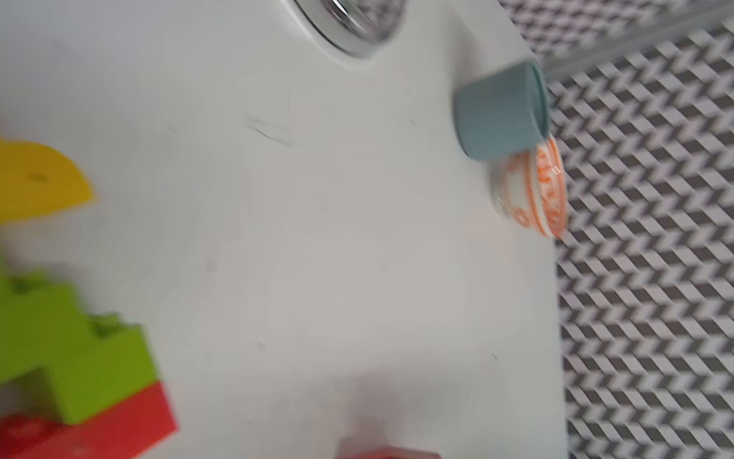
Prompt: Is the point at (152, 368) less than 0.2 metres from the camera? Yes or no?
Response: Yes.

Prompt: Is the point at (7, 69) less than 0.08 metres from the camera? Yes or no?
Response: No.

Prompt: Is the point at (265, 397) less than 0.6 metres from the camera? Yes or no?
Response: Yes.

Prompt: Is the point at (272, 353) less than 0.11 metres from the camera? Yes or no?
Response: No.

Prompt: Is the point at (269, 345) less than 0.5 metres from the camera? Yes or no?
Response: Yes.

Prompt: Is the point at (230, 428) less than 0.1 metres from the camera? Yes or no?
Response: No.

